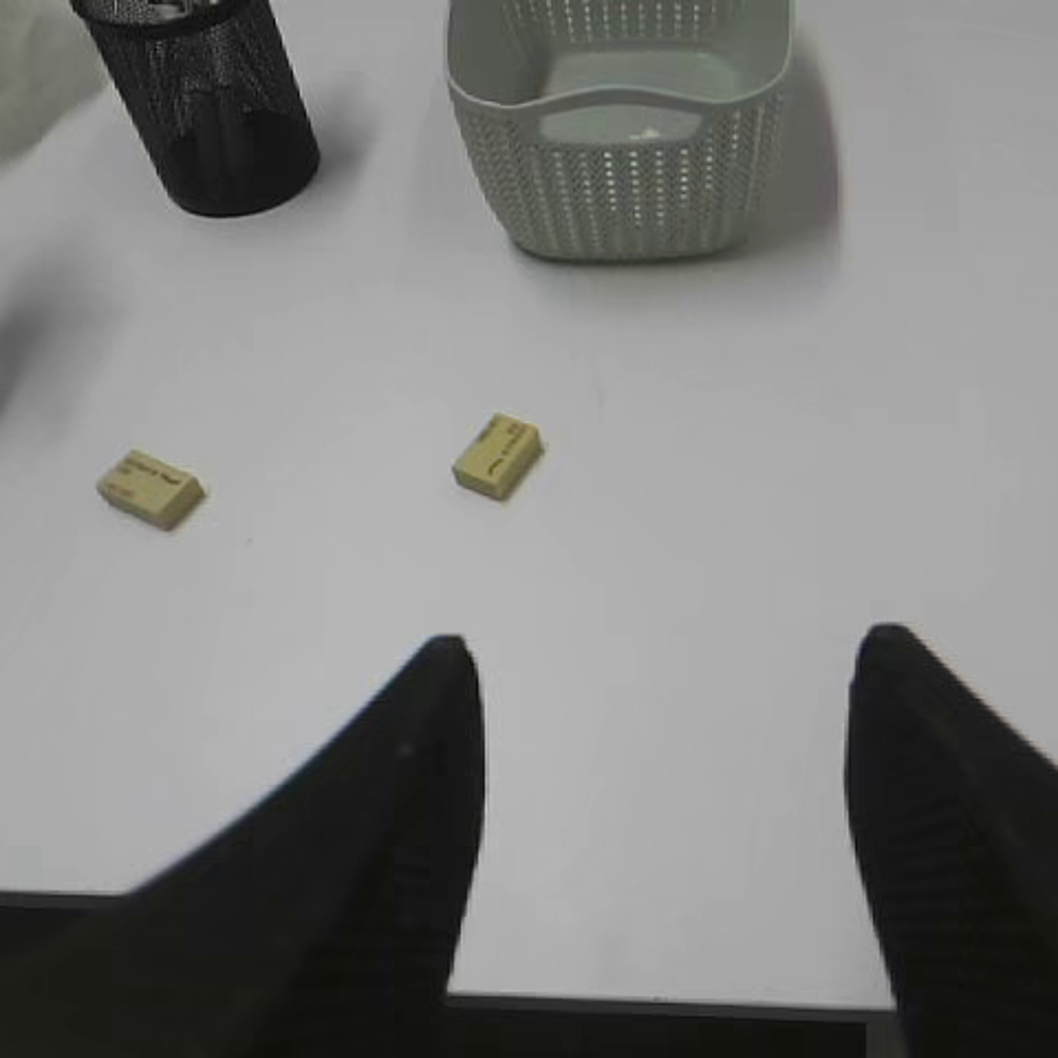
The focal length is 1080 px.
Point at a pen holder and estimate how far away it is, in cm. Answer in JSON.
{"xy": [203, 100], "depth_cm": 48.1}
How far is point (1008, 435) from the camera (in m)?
0.42
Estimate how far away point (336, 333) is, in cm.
46.9
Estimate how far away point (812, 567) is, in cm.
38.6
